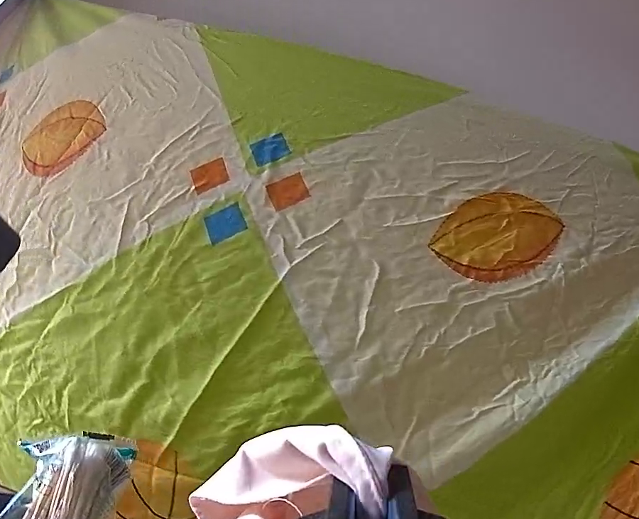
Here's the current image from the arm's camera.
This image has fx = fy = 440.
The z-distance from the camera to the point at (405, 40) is 55.9 centimetres.
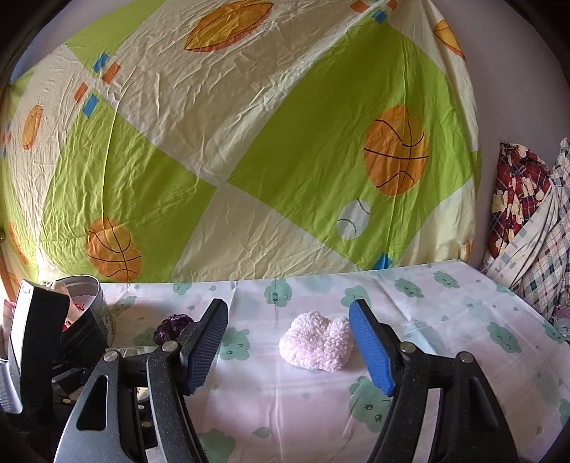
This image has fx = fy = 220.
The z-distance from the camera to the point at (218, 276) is 39.1 centimetres.
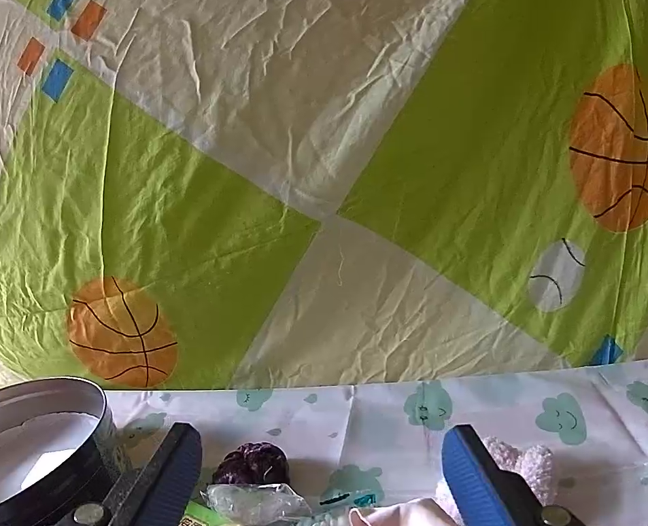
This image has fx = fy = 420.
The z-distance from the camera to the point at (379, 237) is 37.8 centimetres.
